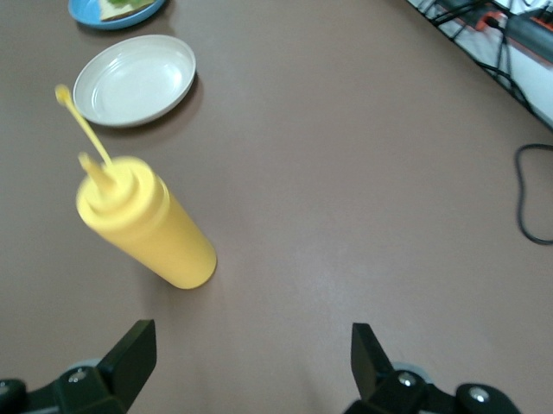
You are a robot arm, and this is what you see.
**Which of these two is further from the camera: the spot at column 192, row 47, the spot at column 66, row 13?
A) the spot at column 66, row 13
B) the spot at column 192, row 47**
A)

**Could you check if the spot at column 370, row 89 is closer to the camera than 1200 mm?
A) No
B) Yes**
B)

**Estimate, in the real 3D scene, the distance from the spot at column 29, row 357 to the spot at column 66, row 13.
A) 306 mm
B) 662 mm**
B)

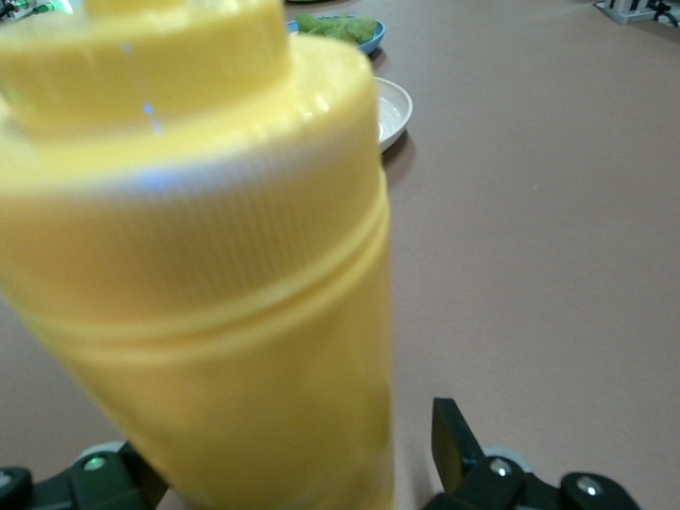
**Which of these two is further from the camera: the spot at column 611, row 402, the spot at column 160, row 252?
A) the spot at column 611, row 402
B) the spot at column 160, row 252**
A)

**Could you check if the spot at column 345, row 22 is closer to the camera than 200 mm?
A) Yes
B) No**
B)

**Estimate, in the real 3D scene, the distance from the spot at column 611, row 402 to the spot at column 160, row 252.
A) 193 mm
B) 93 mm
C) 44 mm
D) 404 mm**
A)

